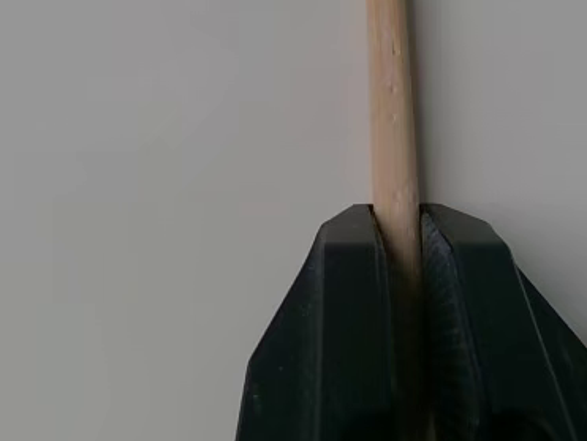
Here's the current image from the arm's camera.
Which has the larger depth value, pixel [497, 380] or pixel [391, 245]?
pixel [391, 245]

Tell me: pixel [323, 117] or pixel [450, 215], which is nearer the camera?
pixel [450, 215]

depth of pixel [491, 158]
No need to be exact.
10 cm

Looking at this photo, what's the depth of pixel [378, 71]? No need to be exact.
10 cm

What's the range from the camera to pixel [478, 165]? No need to be exact.
10 cm

